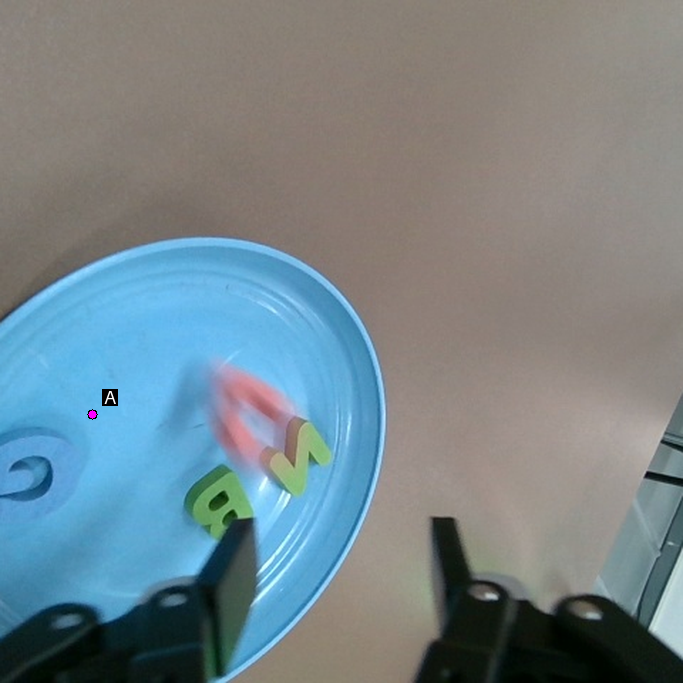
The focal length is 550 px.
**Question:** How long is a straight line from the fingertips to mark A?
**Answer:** About 11.0 cm

